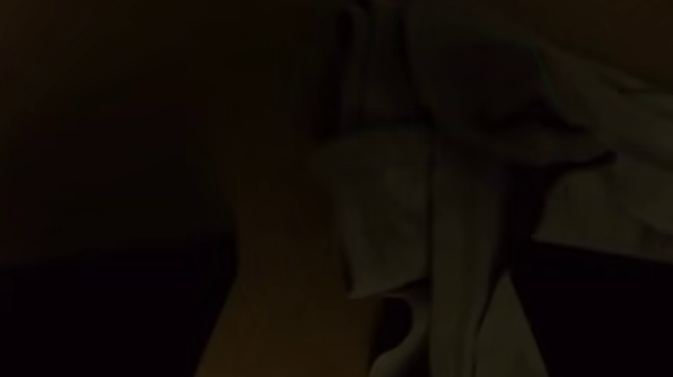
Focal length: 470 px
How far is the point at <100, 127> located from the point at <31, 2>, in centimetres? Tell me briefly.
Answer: Straight line: 4.0 cm.
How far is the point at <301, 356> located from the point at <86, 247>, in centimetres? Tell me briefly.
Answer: Straight line: 7.0 cm.
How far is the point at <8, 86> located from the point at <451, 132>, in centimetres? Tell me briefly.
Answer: Straight line: 12.3 cm.
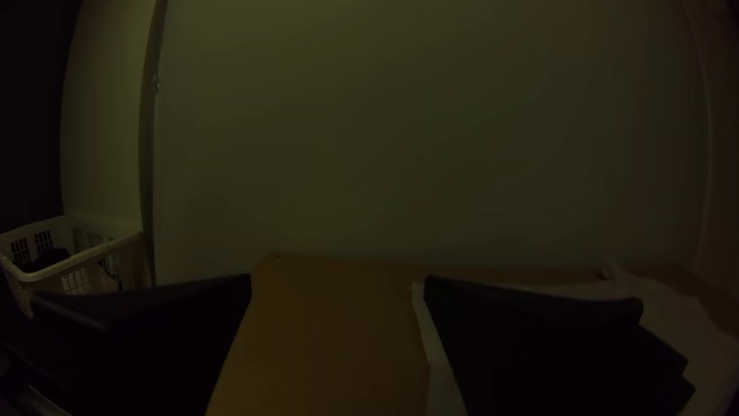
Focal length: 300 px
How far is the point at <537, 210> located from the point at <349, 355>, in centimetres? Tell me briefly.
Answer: Straight line: 50.6 cm.
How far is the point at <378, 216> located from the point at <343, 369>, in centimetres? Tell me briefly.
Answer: Straight line: 36.0 cm.
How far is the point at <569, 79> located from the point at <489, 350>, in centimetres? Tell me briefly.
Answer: Straight line: 70.9 cm.
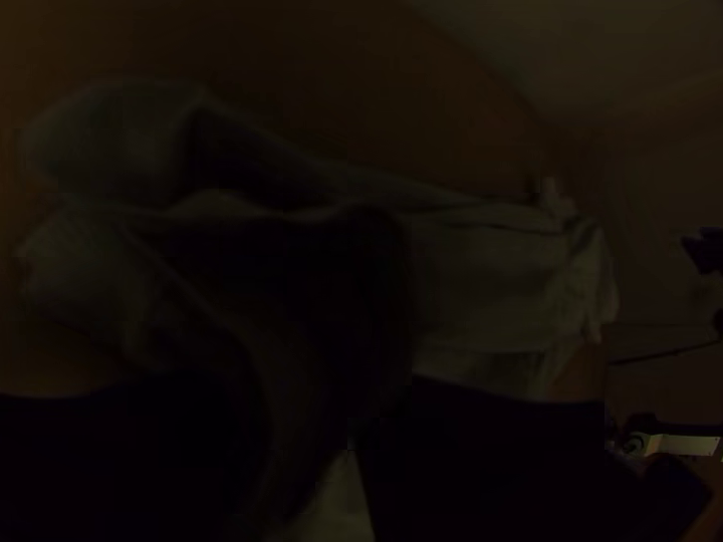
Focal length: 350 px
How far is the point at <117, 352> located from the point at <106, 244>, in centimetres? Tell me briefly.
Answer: Straight line: 3.1 cm.
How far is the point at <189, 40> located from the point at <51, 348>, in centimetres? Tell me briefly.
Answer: Straight line: 14.7 cm.
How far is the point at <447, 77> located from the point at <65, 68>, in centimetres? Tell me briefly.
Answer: Straight line: 32.7 cm.
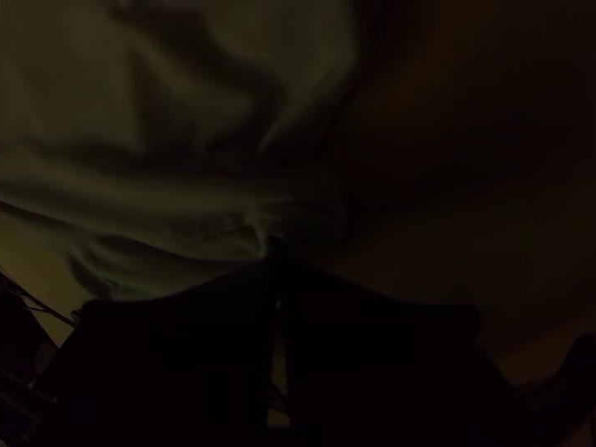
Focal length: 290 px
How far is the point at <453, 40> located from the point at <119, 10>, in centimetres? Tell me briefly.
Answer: Straight line: 13.0 cm.
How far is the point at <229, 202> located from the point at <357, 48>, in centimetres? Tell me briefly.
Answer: Straight line: 7.3 cm.
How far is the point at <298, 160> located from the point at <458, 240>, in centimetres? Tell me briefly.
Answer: Straight line: 9.0 cm.
